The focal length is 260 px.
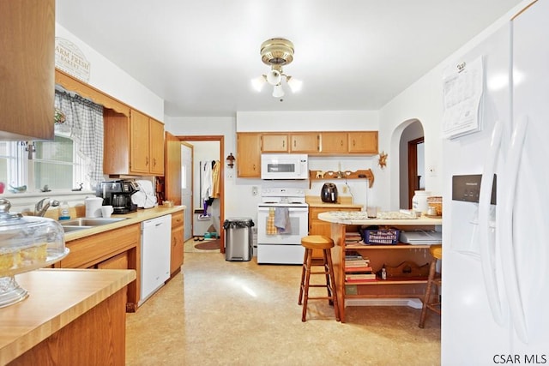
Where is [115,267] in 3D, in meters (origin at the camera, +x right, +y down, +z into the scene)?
(-1.35, 0.72, 2.21)

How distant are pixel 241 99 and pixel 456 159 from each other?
2925 mm

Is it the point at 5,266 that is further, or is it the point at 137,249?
the point at 137,249

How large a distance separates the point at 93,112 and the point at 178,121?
1954 millimetres

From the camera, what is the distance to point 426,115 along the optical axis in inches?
111

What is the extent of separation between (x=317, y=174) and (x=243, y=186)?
129cm

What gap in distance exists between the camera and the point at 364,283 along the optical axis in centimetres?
232

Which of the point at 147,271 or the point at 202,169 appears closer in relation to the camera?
the point at 147,271

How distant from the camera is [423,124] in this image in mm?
2896

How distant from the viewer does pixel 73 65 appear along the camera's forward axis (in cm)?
209

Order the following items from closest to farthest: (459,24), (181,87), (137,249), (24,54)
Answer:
1. (24,54)
2. (459,24)
3. (137,249)
4. (181,87)

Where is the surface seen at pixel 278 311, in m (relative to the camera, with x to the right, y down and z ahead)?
(0.04, 1.19, 2.41)

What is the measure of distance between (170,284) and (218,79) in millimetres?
2430

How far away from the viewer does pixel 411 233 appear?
2.34m

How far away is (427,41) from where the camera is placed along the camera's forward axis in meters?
2.16

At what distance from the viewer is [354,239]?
91.1 inches

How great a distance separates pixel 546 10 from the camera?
0.78 m

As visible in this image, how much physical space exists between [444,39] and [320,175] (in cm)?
253

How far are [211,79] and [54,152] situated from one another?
167cm

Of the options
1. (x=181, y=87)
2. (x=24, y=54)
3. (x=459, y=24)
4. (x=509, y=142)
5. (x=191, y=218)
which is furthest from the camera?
(x=191, y=218)

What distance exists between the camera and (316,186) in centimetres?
444

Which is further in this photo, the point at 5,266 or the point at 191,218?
the point at 191,218

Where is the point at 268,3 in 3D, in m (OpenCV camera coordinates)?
(-0.04, -1.17, 1.70)
